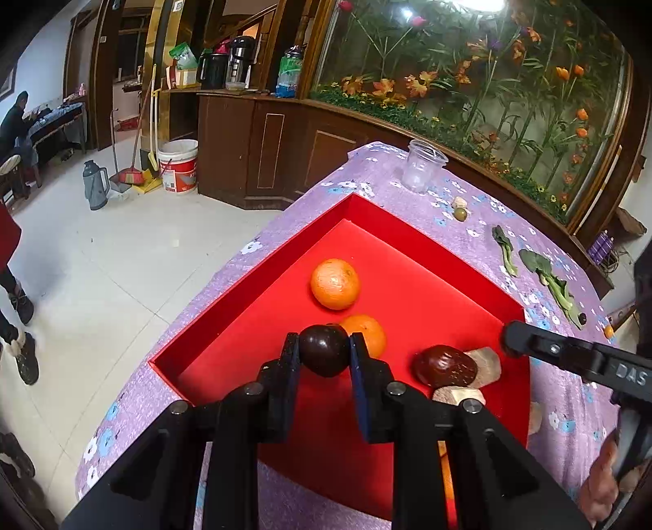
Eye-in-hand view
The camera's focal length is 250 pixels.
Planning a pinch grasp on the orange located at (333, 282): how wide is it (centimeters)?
around 3.5 centimeters
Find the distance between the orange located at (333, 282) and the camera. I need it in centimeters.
around 16.4 centimeters
